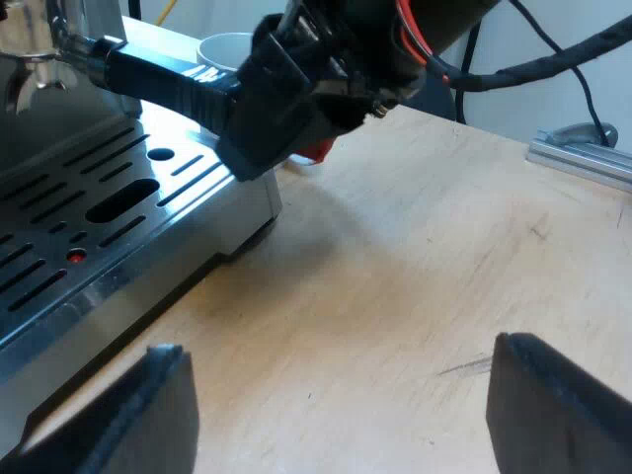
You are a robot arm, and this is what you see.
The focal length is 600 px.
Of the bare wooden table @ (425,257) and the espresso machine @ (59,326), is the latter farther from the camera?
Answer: No.
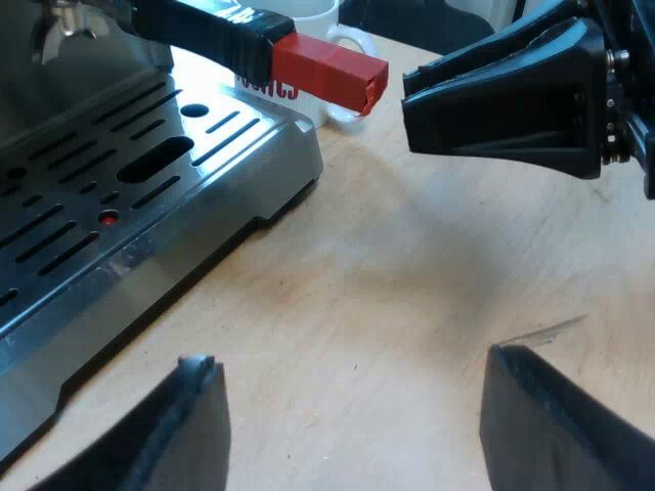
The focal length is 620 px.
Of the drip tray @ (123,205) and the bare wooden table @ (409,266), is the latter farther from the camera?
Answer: Yes.
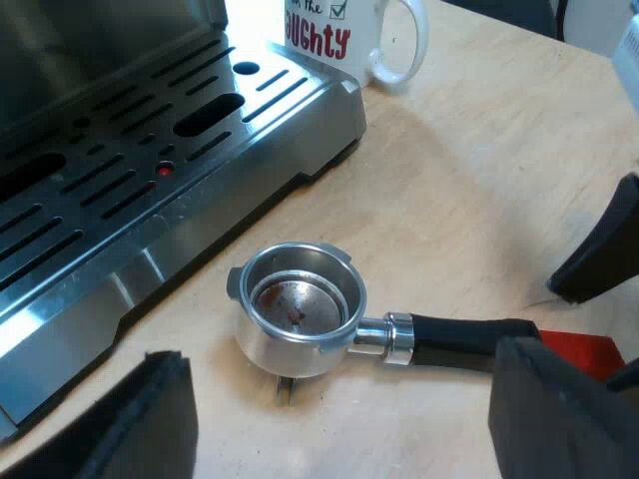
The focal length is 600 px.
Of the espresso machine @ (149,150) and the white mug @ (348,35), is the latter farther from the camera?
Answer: Yes.
